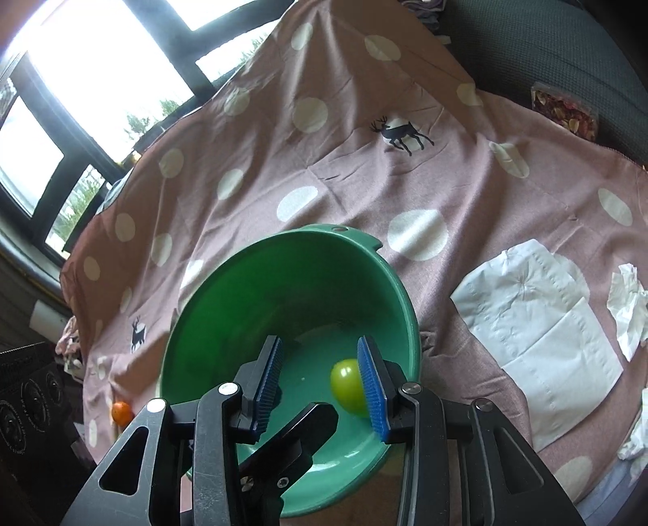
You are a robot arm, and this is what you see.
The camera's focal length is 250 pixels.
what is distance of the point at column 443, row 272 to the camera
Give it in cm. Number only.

19.1

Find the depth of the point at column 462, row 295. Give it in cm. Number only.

18.0

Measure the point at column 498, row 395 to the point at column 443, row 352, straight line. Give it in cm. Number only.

5.6

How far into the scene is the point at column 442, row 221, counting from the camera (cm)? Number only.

22.9

